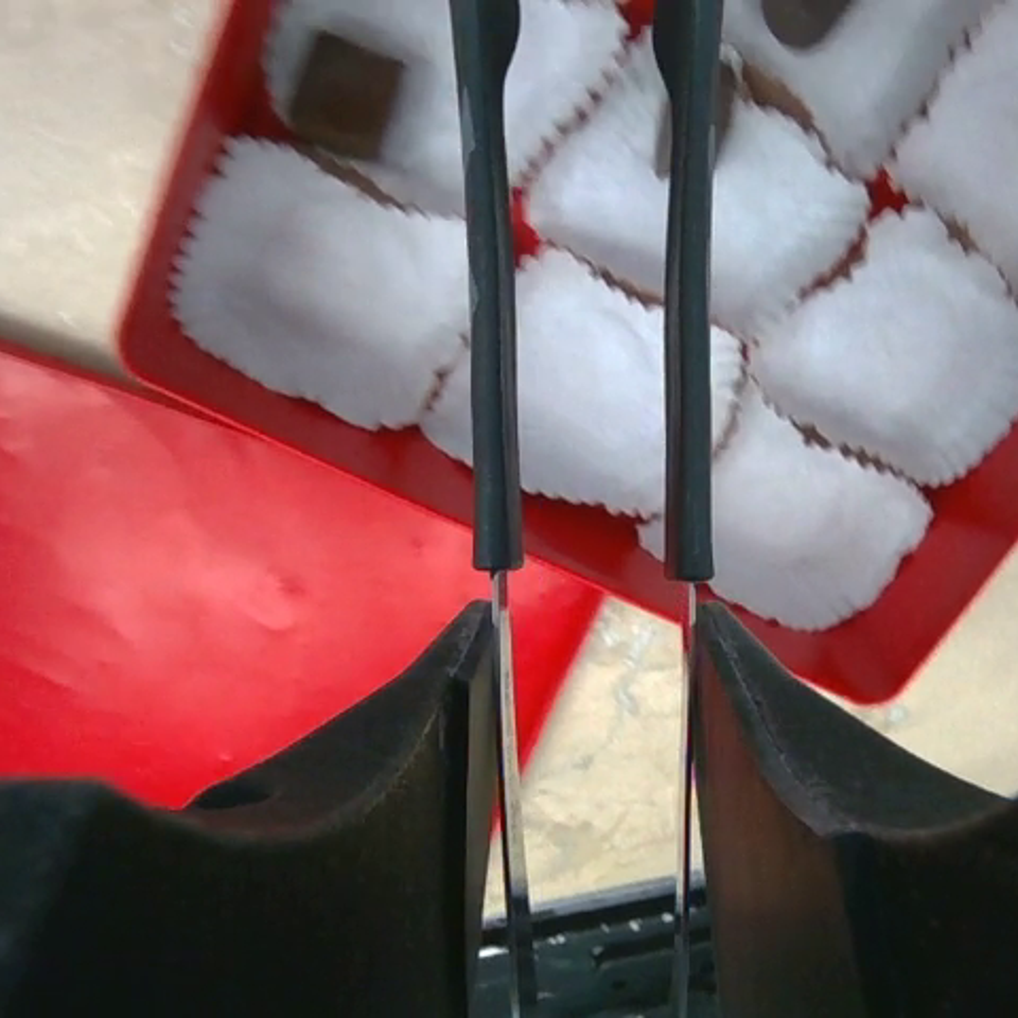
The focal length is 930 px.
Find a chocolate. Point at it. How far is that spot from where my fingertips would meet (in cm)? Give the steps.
Where the fingertips would meet: at (596, 618), depth ≈ 15.0 cm
Chocolate: at (342, 100), depth ≈ 24.9 cm
Ahead = object depth − fingertip depth = 24.9 − 15.0 = 9.9 cm
Right of the fingertips ≈ -7.0 cm
Down from the fingertips ≈ -13.0 cm
Distance = √(ahead² + right² + down²) = √(9.9² + (-7.0)² + (-13.0)²) = 17.8 cm
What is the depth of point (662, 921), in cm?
41.0
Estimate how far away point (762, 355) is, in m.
0.288
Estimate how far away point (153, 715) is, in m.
0.342
